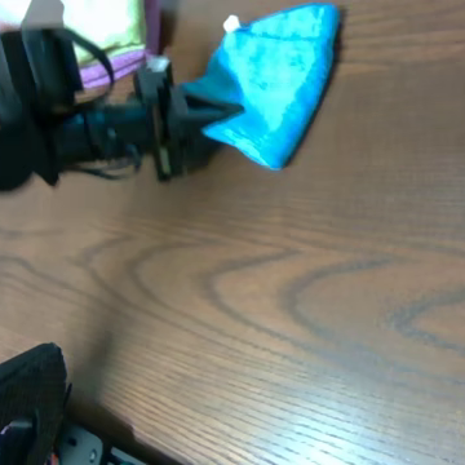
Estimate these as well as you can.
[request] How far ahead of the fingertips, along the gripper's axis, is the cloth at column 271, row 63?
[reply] roughly 15.2 inches
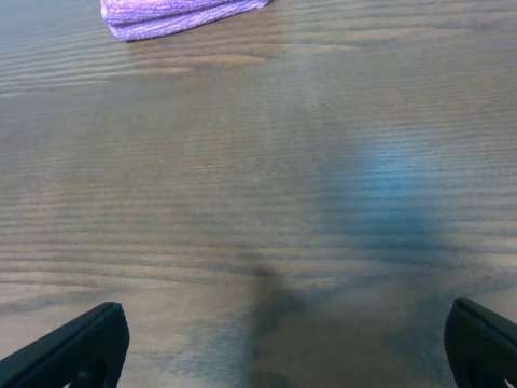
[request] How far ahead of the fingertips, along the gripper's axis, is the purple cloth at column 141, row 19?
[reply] roughly 10.5 inches
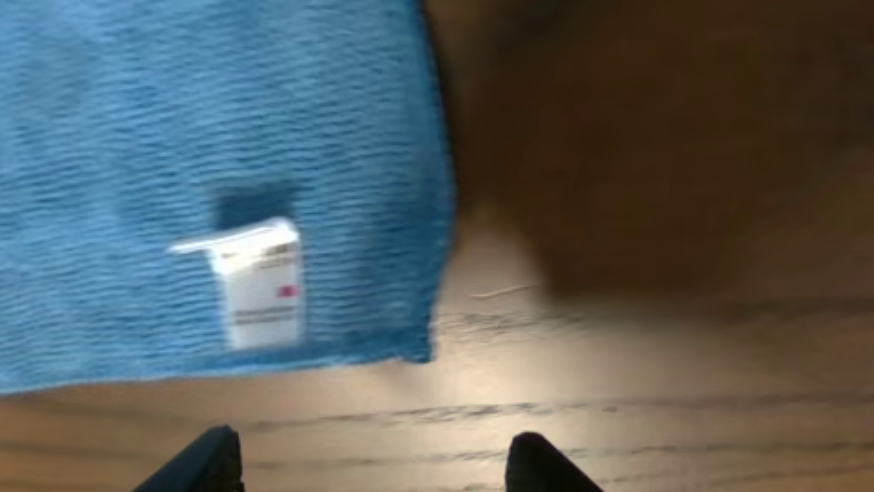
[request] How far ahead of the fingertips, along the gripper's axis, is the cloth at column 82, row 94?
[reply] roughly 2.4 inches
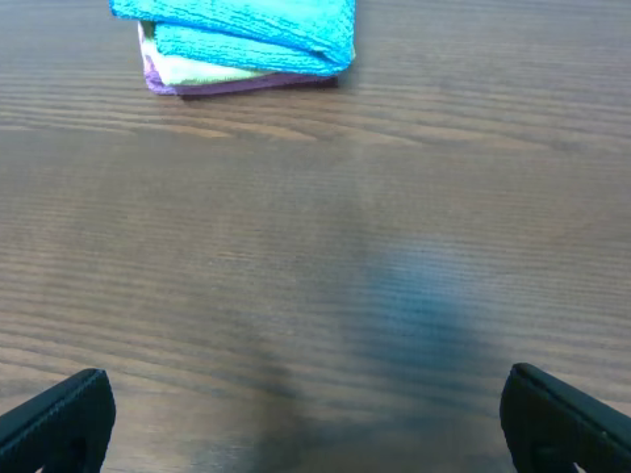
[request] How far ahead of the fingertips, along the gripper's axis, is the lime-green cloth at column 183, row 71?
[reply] roughly 9.6 inches
